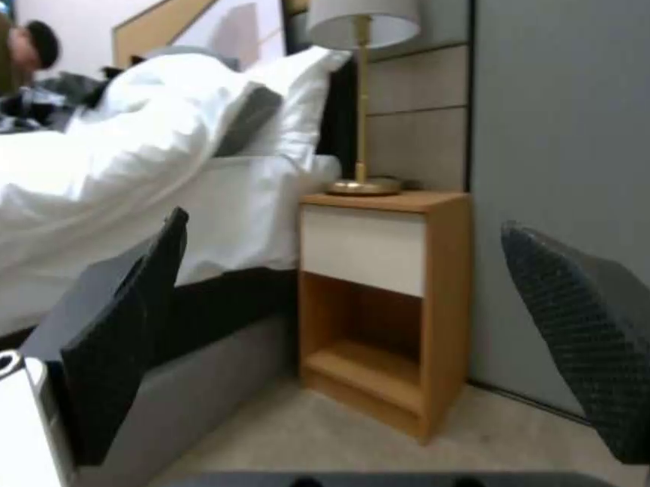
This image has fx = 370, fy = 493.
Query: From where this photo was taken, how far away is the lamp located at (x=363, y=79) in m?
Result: 1.011
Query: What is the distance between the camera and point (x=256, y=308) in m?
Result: 0.995
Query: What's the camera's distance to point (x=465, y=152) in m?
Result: 0.997
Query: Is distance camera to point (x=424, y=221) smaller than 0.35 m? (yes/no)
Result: no
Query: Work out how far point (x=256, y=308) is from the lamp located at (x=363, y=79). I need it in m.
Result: 0.554
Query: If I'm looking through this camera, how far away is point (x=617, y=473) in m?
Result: 0.731
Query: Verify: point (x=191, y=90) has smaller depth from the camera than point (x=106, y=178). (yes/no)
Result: no
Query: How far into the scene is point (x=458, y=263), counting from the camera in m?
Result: 0.934
